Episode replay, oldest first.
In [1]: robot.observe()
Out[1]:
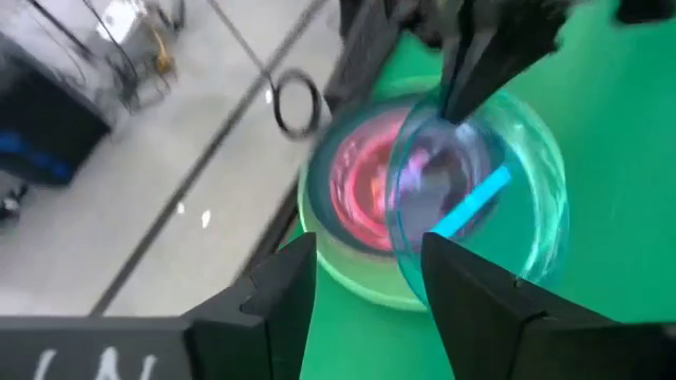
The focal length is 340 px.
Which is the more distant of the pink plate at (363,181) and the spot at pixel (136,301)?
The spot at pixel (136,301).
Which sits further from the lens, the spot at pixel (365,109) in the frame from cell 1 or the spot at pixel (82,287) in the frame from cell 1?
The spot at pixel (82,287) in the frame from cell 1.
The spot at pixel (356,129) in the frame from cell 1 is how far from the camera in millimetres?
379 millimeters.
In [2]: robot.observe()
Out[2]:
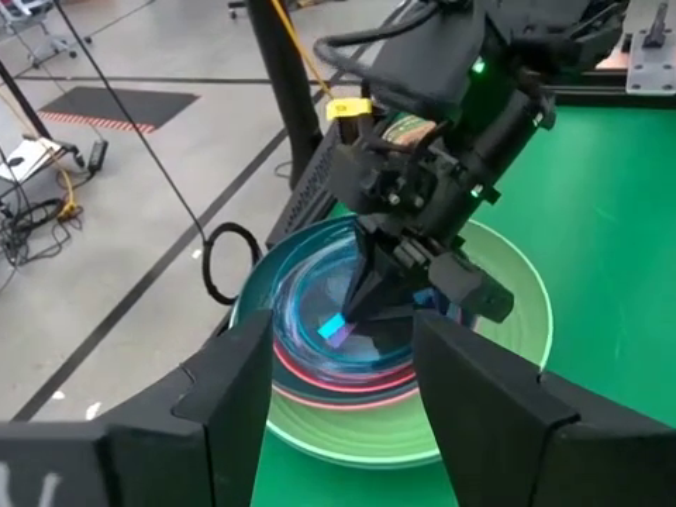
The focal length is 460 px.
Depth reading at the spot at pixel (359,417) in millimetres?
311 millimeters.
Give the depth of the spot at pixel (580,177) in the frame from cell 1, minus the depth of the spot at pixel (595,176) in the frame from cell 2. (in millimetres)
-170 millimeters.
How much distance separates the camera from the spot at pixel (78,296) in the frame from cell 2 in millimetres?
1801 millimeters.
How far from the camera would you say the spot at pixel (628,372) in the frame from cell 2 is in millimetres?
346 millimeters.
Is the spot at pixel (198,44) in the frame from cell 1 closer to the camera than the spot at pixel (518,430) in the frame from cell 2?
No.
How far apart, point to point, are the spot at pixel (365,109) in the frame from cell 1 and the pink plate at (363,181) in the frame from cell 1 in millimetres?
85 millimeters.
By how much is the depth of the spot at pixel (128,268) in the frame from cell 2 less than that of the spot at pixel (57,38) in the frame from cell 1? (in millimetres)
702 millimeters.
